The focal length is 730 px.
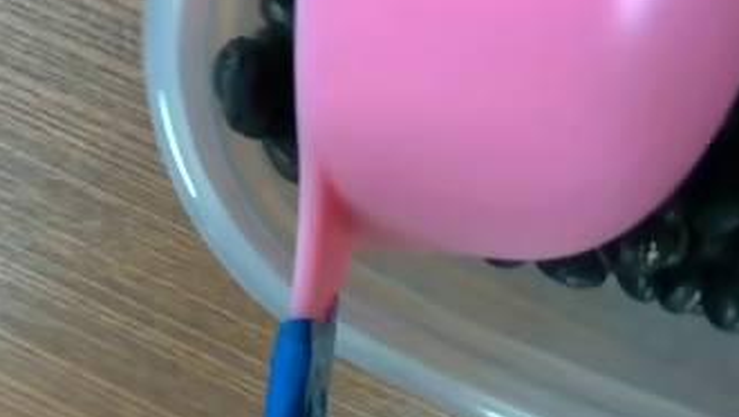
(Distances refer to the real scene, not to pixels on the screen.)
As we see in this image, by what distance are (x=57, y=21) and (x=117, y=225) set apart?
0.154ft

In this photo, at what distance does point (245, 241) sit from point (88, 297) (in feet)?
0.328

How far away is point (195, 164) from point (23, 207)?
0.100 meters

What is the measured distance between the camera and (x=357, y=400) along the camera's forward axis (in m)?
0.177

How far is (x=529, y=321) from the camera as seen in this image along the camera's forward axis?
0.552 ft

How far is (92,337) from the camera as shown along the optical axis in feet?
0.571

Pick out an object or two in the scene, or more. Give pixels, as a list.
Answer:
- pink scoop (525, 39)
- clear tub (236, 238)

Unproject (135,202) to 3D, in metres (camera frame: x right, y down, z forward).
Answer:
(-0.054, -0.001, 0.163)

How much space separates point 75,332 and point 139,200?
0.133ft

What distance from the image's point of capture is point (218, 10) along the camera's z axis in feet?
0.275

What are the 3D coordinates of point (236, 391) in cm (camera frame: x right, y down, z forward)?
(-3.4, 4.6, 17.7)

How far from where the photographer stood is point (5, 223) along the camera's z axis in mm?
166

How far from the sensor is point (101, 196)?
6.42 inches

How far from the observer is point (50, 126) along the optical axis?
0.159 meters

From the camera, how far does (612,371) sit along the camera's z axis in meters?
0.168
